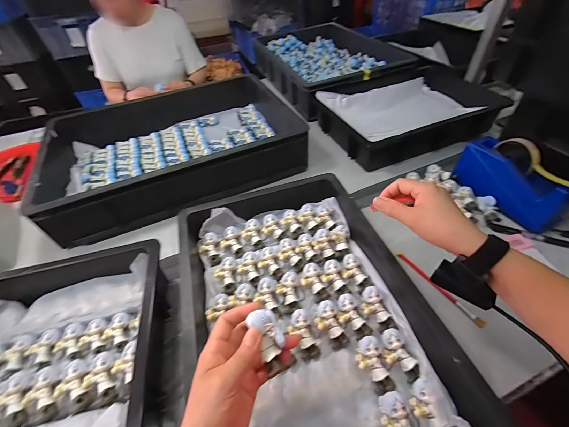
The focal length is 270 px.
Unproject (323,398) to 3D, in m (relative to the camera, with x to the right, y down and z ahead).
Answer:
(0.047, 0.228, 0.333)

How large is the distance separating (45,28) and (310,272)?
7.342ft

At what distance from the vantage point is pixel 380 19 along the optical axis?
2.146 meters

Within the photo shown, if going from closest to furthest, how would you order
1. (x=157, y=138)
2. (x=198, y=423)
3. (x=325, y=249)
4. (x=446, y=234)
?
(x=198, y=423) → (x=446, y=234) → (x=325, y=249) → (x=157, y=138)

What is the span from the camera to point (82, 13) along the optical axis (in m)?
1.585

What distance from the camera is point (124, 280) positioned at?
458 millimetres

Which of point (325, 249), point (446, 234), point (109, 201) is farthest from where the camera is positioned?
point (109, 201)

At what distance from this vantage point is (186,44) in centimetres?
108.1

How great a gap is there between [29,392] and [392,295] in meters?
0.497

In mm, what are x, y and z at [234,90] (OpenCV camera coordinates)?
(-162, -400, 880)

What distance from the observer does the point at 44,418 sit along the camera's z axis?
1.115ft

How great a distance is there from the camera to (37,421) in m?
0.338

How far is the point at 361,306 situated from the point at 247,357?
8.28 inches

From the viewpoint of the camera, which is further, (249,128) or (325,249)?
(249,128)

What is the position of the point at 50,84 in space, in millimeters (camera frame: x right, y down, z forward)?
(-1640, -902, 1898)

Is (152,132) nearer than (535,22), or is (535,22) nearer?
(535,22)

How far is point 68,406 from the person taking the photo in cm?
34.8

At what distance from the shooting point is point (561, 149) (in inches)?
19.87

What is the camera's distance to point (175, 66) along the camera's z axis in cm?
111.1

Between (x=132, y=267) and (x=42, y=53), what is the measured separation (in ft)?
7.057

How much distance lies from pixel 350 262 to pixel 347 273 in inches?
0.76

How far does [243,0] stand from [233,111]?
1338 millimetres

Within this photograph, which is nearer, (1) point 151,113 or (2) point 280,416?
(2) point 280,416
